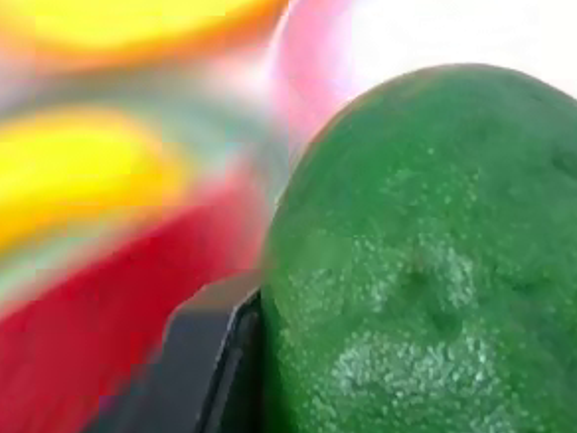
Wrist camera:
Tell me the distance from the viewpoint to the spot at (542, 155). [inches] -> 3.0
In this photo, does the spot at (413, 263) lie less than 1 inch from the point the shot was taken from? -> nope
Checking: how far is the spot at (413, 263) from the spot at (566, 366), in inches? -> 0.6
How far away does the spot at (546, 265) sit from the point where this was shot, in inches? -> 2.7
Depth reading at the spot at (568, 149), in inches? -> 3.0
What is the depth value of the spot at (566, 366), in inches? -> 2.5
